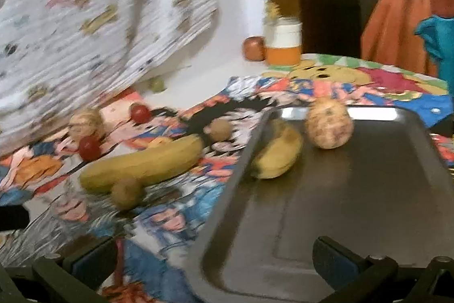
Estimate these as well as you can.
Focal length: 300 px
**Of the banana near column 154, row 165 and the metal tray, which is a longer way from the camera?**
banana

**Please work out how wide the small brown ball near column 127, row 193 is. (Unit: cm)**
3

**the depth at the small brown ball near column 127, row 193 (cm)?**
25

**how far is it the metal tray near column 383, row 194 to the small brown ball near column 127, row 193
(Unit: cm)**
22

